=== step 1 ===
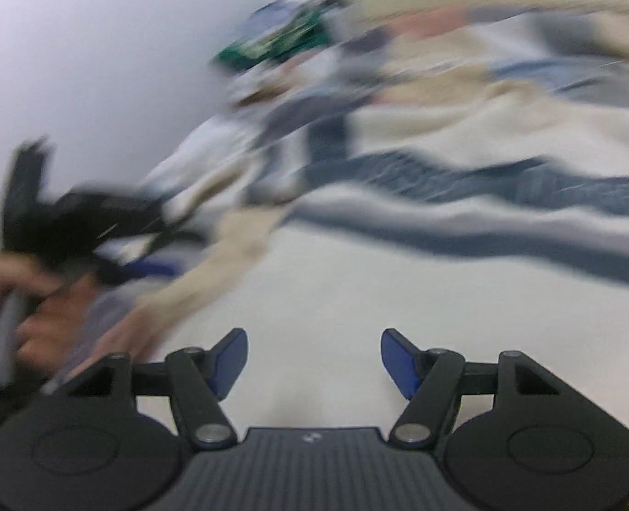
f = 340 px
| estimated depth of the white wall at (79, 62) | 82.8 centimeters |
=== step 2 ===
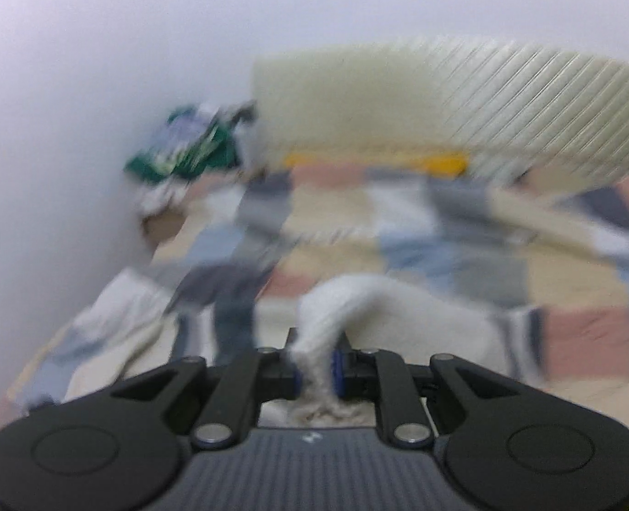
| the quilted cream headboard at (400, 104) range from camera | 106.2 centimeters |
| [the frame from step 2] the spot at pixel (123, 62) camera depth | 114.0 centimeters |
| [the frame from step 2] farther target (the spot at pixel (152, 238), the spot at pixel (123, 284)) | The spot at pixel (152, 238) |
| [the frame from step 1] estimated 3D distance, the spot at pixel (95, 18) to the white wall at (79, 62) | 19.2 centimeters |
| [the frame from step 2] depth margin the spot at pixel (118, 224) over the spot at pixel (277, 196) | 25.8 centimeters |
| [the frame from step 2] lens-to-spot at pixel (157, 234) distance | 135.6 centimeters |
